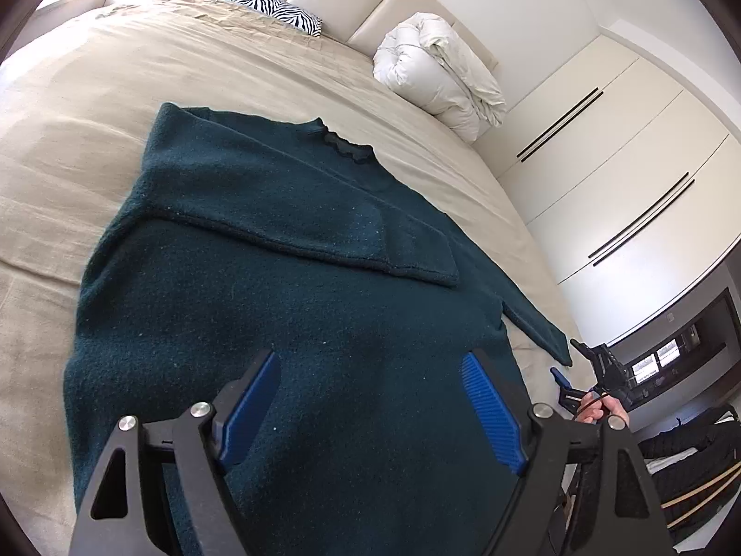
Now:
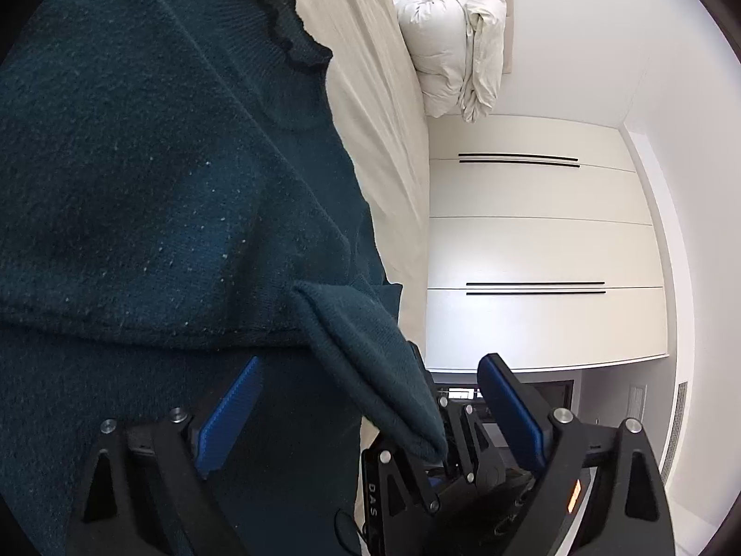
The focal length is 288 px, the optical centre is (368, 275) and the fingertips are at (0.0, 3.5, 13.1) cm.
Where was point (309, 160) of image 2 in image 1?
[395, 200]
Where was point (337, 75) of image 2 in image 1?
[381, 155]
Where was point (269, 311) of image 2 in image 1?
[408, 259]
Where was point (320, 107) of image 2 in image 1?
[385, 175]
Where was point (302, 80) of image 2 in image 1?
[367, 166]
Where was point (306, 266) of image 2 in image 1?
[419, 242]
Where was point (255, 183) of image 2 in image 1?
[375, 211]
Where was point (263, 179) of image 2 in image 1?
[377, 209]
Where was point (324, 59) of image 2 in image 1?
[370, 151]
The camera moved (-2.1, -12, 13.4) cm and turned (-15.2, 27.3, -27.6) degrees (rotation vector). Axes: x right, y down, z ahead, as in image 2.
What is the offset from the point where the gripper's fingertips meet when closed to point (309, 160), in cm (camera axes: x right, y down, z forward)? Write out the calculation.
Same point in image 1: (395, 200)
Lens distortion: too large to triangulate
Depth by eye ≈ 18.7 cm
Right of the camera ≈ -4.1 cm
Down from the camera ≈ -8.0 cm
From the fingertips = (right, down, depth) - fingertips = (-4.1, -8.0, 18.7) - (0.0, 3.5, 13.1) = (-4.1, -11.5, 5.6) cm
Between the fingers? no
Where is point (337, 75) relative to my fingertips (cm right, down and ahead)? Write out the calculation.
Same point in image 1: (381, 155)
Lens distortion: too large to triangulate
Depth by eye ≈ 24.1 cm
Right of the camera ≈ -3.1 cm
Down from the camera ≈ -20.3 cm
From the fingertips = (right, down, depth) - fingertips = (-3.1, -20.3, 24.1) - (0.0, 3.5, 13.1) = (-3.1, -23.8, 11.0) cm
Between the fingers? no
